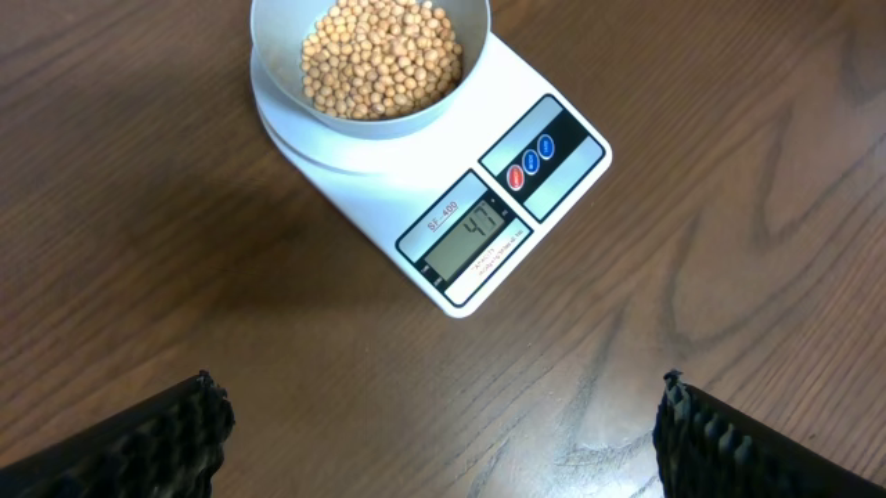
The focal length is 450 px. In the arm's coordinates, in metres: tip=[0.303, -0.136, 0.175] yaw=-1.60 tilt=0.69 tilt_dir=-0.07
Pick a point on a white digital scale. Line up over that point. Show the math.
White digital scale: pixel (457, 192)
Spot straight below the gripper: (432, 373)
Gap right in the image ≈ 0.012 m
Gap up in the image ≈ 0.106 m
Image right, in the arm's axes = (cos(yaw), sin(yaw)) = (cos(-1.60), sin(-1.60)) = (-0.029, -1.000)
Image up, in the arm's axes = (-sin(yaw), cos(yaw)) = (1.000, -0.029)
Move = gap right × image right + gap up × image up = 0.012 × (-0.029, -1.000) + 0.106 × (1.000, -0.029) = (0.106, -0.015) m
New position = tip + move = (0.303, -0.136) + (0.106, -0.015) = (0.409, -0.151) m
Length of the move = √(0.106² + (-0.015)²) = 0.107 m
Lined up before the move (within 0.02 m)? 0.107 ≥ 0.02, so no
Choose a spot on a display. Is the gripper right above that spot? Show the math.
Display: pixel (481, 223)
Spot straight below the gripper: (432, 373)
Gap right in the image ≈ 0.026 m
Gap up in the image ≈ 0.089 m
Image right, in the arm's axes = (cos(yaw), sin(yaw)) = (cos(-1.60), sin(-1.60)) = (-0.029, -1.000)
Image up, in the arm's axes = (-sin(yaw), cos(yaw)) = (1.000, -0.029)
Move = gap right × image right + gap up × image up = 0.026 × (-0.029, -1.000) + 0.089 × (1.000, -0.029) = (0.088, -0.029) m
New position = tip + move = (0.303, -0.136) + (0.088, -0.029) = (0.391, -0.165) m
Length of the move = √(0.088² + (-0.029)²) = 0.093 m
Lined up (within 0.02 m)? 0.093 ≥ 0.02, so no
